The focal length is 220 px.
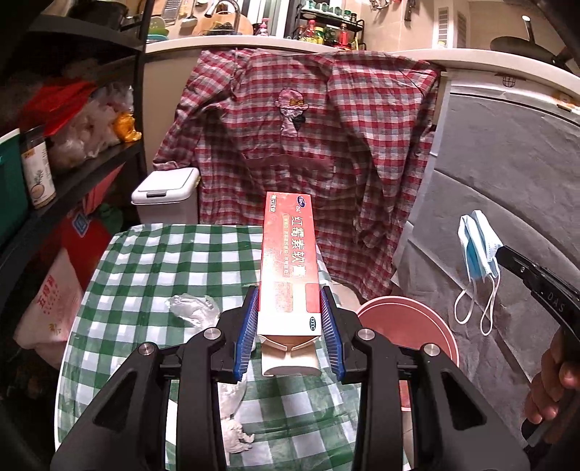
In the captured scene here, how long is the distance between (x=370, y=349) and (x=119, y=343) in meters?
0.341

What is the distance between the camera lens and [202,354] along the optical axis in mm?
65

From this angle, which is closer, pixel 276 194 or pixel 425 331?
pixel 276 194

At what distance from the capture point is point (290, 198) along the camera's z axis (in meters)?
0.159

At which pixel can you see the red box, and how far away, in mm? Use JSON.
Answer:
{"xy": [290, 254], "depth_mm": 132}

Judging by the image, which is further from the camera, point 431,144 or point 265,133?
point 265,133

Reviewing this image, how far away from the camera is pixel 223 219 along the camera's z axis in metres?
0.848

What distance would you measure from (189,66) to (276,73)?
301mm

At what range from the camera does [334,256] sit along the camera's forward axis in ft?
2.604

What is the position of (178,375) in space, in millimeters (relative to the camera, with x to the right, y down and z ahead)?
(-41, 51, 63)

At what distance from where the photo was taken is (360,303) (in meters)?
0.759

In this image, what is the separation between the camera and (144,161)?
670 mm

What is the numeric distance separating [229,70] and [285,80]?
19.6 cm

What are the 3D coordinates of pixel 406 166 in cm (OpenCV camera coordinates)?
(31.2, -18.6, 51.8)

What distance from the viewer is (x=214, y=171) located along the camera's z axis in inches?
29.39

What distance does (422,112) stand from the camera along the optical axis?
0.428 meters

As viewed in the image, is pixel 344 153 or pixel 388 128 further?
pixel 344 153

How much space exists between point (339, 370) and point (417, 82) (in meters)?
0.604
